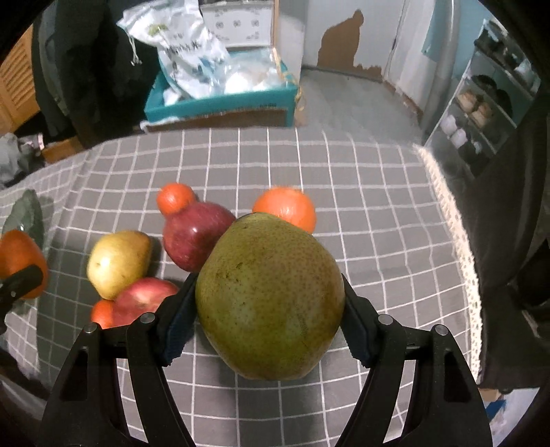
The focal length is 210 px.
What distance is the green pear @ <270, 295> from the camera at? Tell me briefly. Depth: 0.068 m.
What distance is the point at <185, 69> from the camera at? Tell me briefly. Depth: 0.387 m.
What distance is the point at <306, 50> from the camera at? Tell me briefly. Depth: 1.120 m.
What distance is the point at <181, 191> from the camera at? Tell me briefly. Depth: 0.212 m.
